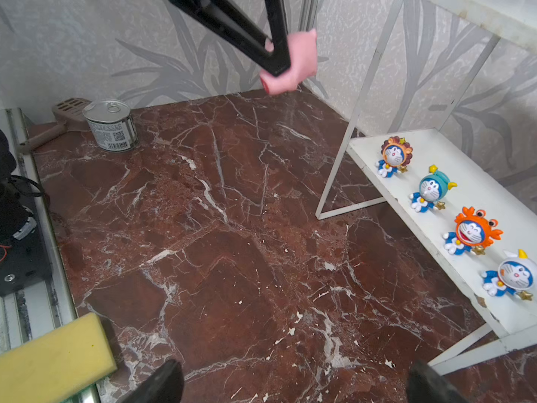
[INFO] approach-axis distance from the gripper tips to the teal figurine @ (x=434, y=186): 20 cm
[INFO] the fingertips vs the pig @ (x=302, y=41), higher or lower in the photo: lower
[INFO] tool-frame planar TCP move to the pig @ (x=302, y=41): right 1 cm / up 12 cm
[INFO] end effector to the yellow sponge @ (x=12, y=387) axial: 10 cm
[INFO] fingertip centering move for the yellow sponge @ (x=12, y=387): left 27 cm / down 16 cm
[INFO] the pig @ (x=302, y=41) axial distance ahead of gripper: 16 cm
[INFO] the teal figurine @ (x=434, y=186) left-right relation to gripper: right
